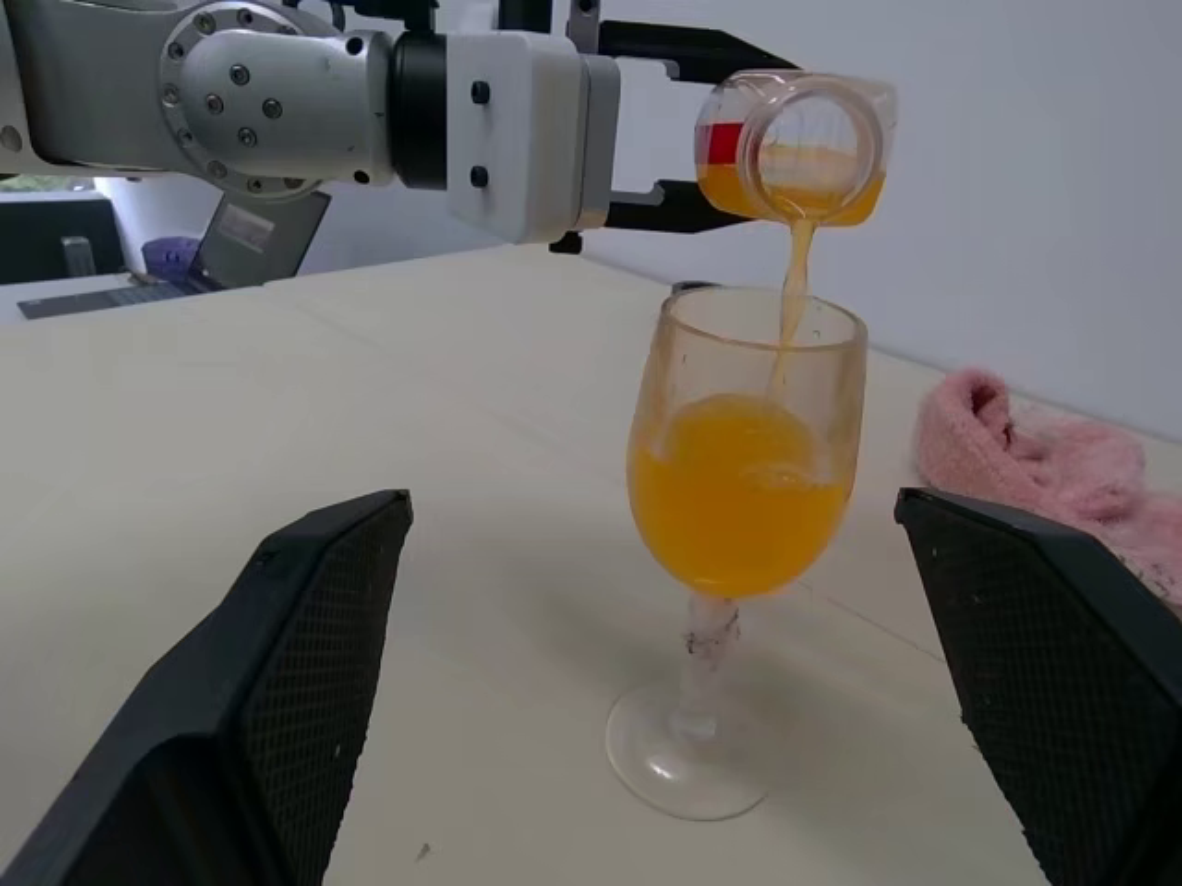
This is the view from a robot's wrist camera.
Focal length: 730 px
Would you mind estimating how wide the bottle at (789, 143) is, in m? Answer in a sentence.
To grasp the bottle at (789, 143), the gripper must open about 0.040 m.
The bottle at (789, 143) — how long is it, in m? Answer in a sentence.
The physical length of the bottle at (789, 143) comes to roughly 0.056 m.
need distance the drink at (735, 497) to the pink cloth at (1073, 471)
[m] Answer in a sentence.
The vector from the drink at (735, 497) to the pink cloth at (1073, 471) has a length of 0.314 m.
